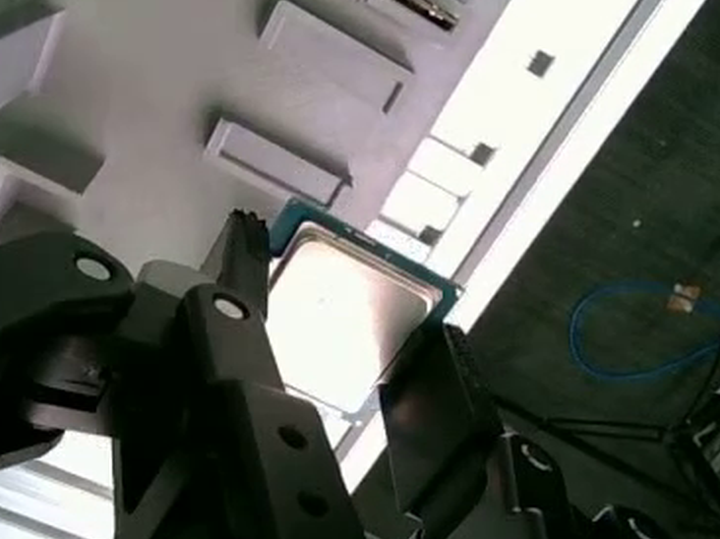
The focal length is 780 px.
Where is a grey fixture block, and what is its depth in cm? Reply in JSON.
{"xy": [296, 34], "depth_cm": 27.5}
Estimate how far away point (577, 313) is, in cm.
130.3
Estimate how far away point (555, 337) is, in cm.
132.9
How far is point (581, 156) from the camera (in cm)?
31.3
